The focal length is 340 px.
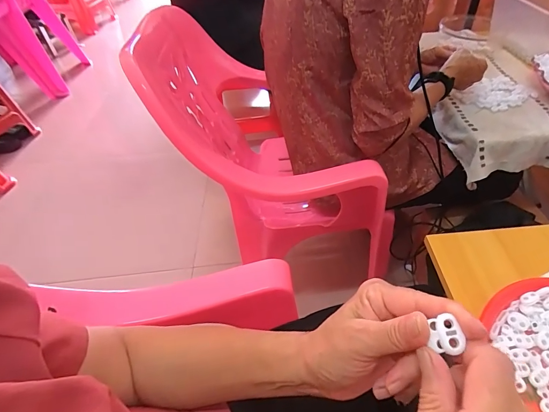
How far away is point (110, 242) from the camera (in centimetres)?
155.8

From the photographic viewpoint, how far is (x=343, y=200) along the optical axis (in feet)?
2.229

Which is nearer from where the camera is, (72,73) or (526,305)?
(526,305)

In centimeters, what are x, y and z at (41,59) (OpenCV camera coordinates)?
(-97.6, -63.4, 158.2)

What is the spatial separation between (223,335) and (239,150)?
594 millimetres

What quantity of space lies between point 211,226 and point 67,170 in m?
0.596

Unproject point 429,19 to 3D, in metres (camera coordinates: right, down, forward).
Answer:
(0.899, -1.086, 1.782)

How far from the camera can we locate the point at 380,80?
487 millimetres

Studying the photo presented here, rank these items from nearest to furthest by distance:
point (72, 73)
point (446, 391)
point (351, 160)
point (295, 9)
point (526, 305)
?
point (446, 391) < point (526, 305) < point (295, 9) < point (351, 160) < point (72, 73)

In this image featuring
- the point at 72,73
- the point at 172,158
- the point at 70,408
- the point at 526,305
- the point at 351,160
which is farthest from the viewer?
the point at 72,73

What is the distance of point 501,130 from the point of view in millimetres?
608

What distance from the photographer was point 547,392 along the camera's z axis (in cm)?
31.8

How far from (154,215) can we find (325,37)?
1263mm

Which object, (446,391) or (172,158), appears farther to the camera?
(172,158)

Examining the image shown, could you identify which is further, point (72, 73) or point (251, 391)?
point (72, 73)

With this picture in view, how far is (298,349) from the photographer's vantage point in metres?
0.268

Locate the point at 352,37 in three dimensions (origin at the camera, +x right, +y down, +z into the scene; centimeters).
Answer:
(11.1, -23.5, 44.7)

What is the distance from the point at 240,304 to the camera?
0.446 meters

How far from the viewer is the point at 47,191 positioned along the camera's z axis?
1.490 m

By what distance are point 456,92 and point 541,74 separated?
181 millimetres

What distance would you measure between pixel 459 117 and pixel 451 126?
2.8 centimetres

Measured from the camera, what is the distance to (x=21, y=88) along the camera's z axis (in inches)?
74.38

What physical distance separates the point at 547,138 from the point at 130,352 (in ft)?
2.506
